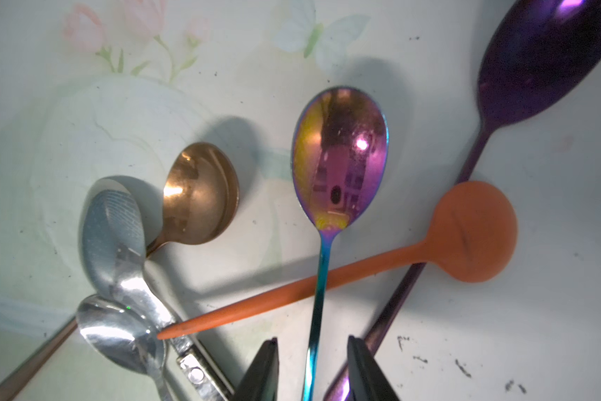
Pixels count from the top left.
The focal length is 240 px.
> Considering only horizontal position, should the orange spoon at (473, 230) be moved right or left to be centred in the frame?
left
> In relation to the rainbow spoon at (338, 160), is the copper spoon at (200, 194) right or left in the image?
left
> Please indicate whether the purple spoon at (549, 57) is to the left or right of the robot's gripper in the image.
right
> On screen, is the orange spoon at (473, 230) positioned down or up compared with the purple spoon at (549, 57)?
down
